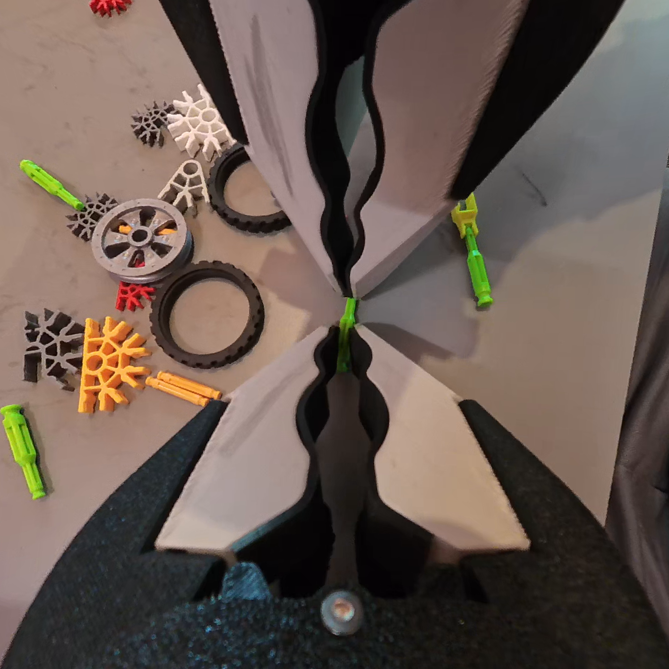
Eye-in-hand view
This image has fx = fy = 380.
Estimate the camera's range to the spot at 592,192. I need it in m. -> 0.173 m
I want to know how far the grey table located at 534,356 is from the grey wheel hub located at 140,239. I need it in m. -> 0.172 m
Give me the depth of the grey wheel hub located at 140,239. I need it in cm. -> 17.0 cm
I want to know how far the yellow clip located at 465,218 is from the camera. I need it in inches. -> 6.5 in
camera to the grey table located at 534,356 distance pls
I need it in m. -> 0.150 m
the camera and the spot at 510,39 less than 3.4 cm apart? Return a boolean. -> False
